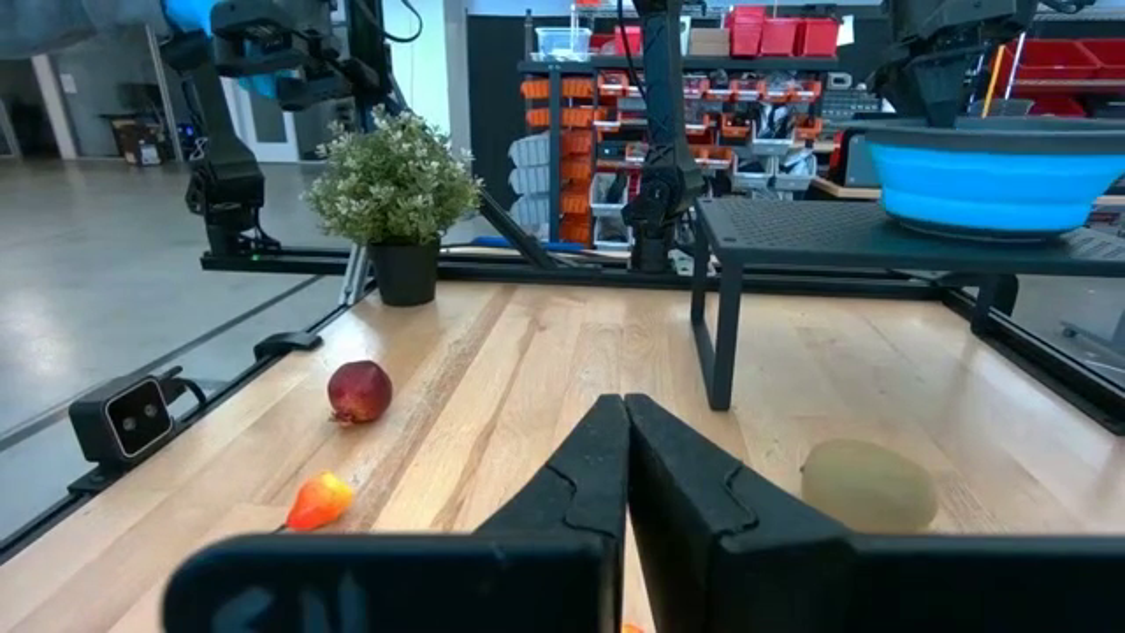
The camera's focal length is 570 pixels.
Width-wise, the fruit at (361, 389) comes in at forty-four millimetres.
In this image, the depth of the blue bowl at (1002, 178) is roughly three hundred ninety-seven millimetres.
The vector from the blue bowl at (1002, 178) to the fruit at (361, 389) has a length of four hundred eighty-seven millimetres.
